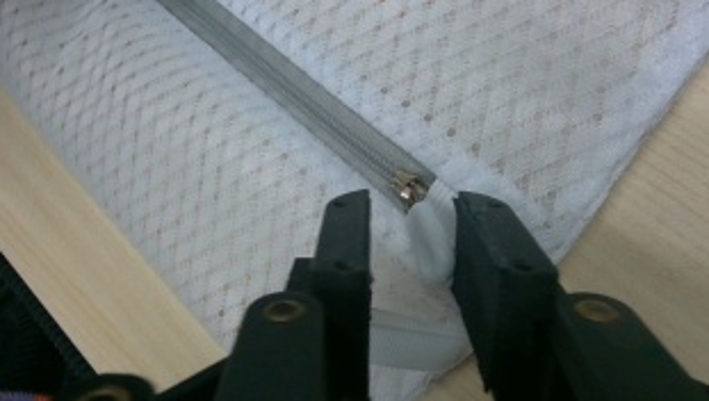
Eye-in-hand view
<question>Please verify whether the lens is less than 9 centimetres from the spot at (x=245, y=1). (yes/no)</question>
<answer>no</answer>
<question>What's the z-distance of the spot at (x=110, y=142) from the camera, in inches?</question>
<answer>6.5 inches</answer>
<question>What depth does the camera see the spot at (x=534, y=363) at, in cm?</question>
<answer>7.4 centimetres</answer>
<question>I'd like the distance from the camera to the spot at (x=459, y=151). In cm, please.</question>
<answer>12.4 centimetres</answer>
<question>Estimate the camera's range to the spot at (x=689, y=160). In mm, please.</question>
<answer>107 millimetres</answer>
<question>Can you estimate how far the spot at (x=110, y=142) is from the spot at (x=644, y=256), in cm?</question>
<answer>15.8 centimetres</answer>
